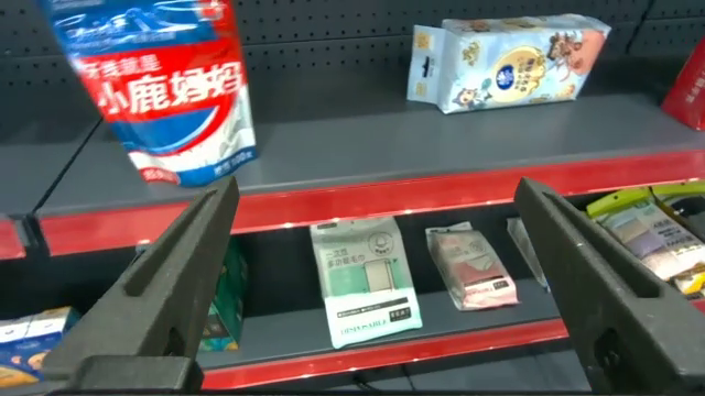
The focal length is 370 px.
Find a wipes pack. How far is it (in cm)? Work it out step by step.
Location: (368, 292)
Edge pixels: (321, 288), (407, 270)
Apparent span = √((407 - 321)² + (288 - 270)²) = 88 px
Physical span ≈ 16.7 cm
Distance = focal length × physical span / apparent span = 370 × 16.7 / 88 = 70.2 cm
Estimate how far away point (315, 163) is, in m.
0.404
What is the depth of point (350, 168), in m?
0.396
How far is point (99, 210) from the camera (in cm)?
36.1
